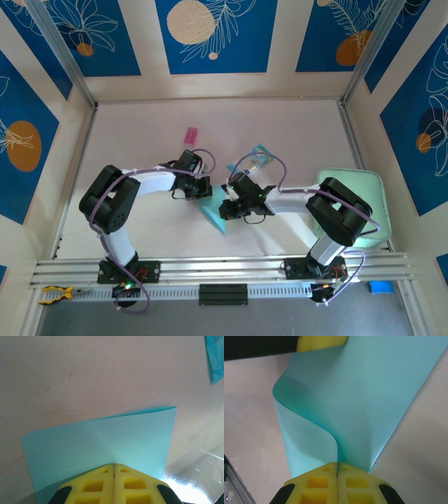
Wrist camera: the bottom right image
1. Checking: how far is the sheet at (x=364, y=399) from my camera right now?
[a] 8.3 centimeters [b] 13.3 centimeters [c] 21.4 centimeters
a
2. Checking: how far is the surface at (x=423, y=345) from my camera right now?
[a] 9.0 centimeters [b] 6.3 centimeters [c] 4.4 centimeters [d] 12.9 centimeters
b
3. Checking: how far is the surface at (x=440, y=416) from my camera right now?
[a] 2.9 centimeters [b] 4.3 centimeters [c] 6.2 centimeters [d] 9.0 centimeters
c
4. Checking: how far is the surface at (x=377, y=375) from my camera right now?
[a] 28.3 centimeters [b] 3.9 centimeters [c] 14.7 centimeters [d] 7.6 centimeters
d
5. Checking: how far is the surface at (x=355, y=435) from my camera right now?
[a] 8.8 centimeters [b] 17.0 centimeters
a
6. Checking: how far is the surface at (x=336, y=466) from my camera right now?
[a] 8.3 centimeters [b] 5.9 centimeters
a
